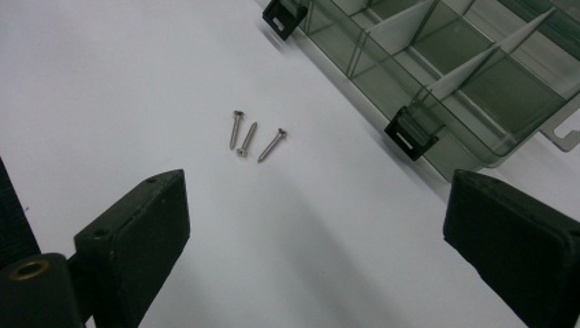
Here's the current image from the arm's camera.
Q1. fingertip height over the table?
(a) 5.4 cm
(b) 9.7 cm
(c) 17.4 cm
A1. a

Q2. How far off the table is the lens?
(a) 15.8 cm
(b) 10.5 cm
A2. a

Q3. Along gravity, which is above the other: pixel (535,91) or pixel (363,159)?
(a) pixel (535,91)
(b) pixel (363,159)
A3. a

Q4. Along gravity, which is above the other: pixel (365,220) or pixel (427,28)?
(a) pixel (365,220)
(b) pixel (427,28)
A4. b

